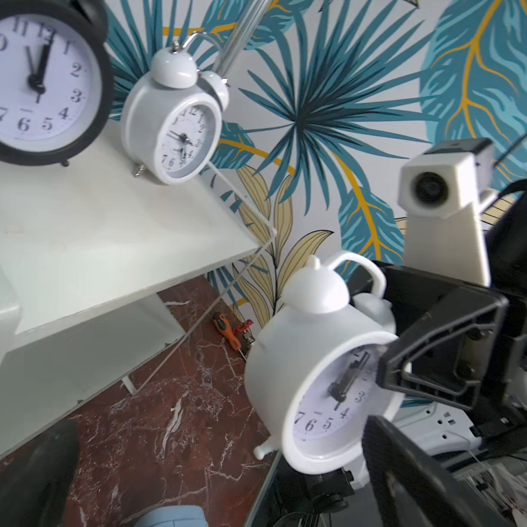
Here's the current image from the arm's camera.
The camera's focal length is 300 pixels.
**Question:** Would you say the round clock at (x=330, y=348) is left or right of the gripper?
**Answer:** Right, no doubt.

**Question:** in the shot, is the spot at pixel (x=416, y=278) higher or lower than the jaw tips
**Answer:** In the shot, the spot at pixel (x=416, y=278) appears higher than the jaw tips.

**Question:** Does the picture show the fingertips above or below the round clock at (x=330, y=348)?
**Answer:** In the picture, the fingertips are below the round clock at (x=330, y=348).

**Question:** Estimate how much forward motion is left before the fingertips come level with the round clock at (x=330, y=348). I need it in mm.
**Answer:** About 45 millimetres, forward only.

